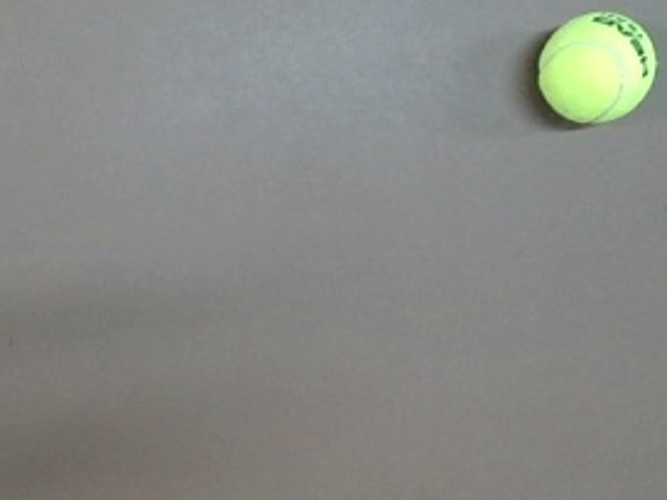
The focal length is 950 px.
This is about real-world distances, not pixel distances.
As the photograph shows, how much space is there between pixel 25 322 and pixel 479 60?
0.347 metres

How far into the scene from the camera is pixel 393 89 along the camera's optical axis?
645 mm

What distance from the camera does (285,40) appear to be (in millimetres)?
631

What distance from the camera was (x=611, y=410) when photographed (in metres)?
0.690

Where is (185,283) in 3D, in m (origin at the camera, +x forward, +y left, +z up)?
(0.636, 0.101, -0.022)

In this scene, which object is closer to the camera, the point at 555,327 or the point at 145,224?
the point at 145,224

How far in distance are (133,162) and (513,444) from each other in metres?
0.326

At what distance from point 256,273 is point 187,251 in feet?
0.160

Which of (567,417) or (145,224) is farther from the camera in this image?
(567,417)

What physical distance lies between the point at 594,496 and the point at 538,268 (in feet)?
0.551

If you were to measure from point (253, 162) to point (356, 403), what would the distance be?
0.179 metres

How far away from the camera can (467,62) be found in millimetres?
651

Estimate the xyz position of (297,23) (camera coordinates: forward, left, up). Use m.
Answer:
(0.632, 0.025, 0.147)

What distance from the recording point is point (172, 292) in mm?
635

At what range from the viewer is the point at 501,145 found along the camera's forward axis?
66.0 cm

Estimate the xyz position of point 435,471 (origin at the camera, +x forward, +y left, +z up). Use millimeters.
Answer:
(675, -69, -155)

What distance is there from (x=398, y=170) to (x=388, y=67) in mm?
67

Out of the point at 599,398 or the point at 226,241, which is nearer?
the point at 226,241

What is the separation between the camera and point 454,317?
0.666m

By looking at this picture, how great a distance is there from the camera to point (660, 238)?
0.683 metres

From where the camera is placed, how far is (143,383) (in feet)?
2.092
